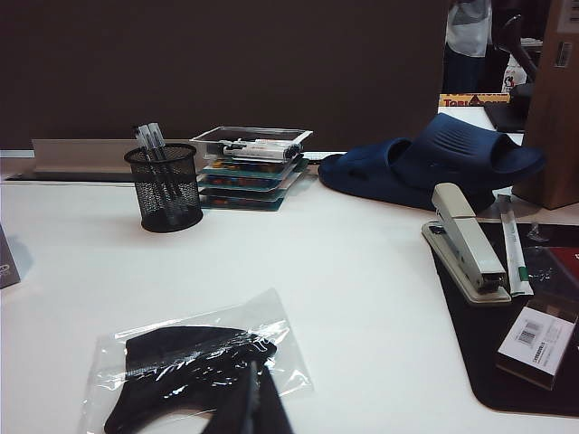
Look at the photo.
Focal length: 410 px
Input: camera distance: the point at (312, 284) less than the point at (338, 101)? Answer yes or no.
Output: Yes
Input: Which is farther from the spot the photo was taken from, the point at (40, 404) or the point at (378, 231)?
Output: The point at (378, 231), by depth.
